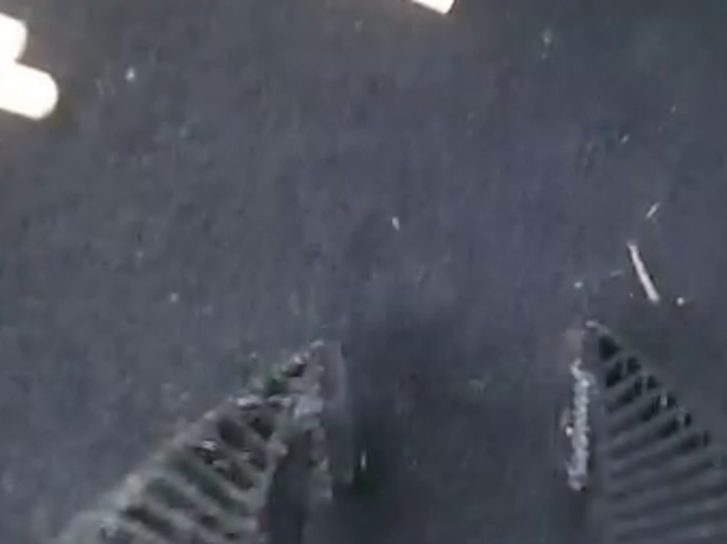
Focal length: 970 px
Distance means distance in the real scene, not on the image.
Measure the straight-line distance from point (x=655, y=204) to point (x=554, y=35). Round it.
1 inch

Compute the depth of point (x=393, y=16) in camera coordinates. Round it.
5 inches

From this vantage point, how far off is point (x=451, y=506)? Round it.
5 inches

Quick one: depth of point (x=655, y=204)? Round it.
5 inches

What is the true 3D distance from point (x=339, y=26) to point (x=451, y=506)? Round it.
3 inches

Guess how far point (x=505, y=437) is from the lens. Round it.
5 inches

Work out how far point (x=554, y=35) is from the camera's viewpoint. Round it.
5 inches

